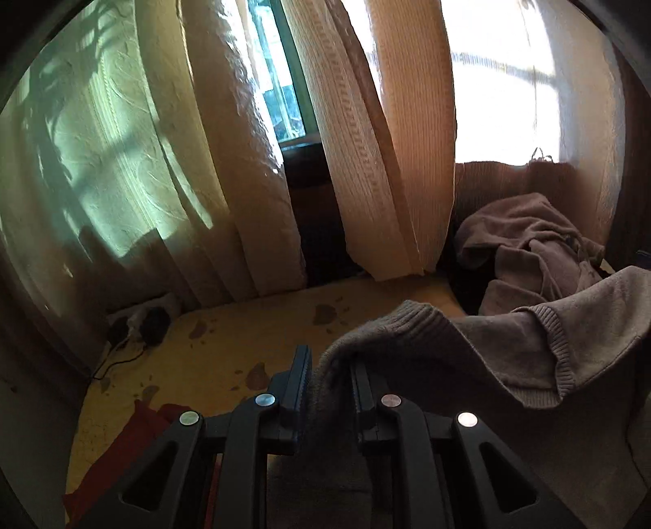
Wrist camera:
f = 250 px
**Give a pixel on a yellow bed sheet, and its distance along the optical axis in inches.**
(228, 346), 14.2 in

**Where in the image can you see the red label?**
Red label not found.

